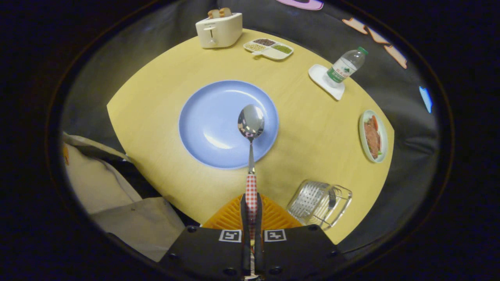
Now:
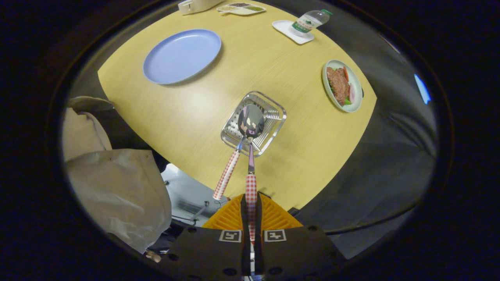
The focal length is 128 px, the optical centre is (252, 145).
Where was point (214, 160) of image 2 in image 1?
hidden
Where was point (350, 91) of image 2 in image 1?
[380, 140]
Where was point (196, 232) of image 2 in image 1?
on the gripper
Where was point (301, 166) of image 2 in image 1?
[346, 219]
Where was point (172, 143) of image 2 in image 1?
hidden
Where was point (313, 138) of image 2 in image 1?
[355, 194]
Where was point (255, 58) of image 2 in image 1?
[309, 127]
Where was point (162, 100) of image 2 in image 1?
[211, 175]
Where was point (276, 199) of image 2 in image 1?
hidden
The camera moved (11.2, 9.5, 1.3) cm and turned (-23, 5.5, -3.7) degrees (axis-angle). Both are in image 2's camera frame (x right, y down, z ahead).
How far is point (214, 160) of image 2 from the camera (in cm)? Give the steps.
Same point in image 1: hidden, so can't triangulate
Depth by eye ≈ 31.7 cm
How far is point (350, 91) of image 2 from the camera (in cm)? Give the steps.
Same point in image 1: (380, 140)
Lens distortion: too large to triangulate
Depth by eye ≈ 28.6 cm
